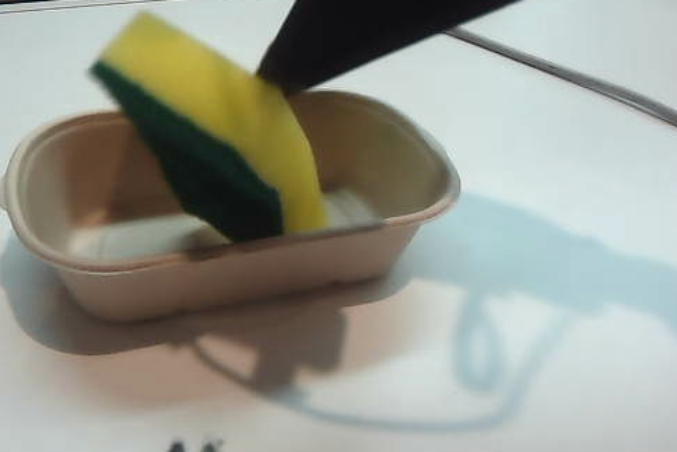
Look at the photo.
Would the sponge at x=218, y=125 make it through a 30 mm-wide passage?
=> No
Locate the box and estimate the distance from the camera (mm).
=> x=218, y=279, 245 mm
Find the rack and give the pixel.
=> Not in frame
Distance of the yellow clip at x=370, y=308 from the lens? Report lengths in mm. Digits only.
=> Can't see any yellow clip
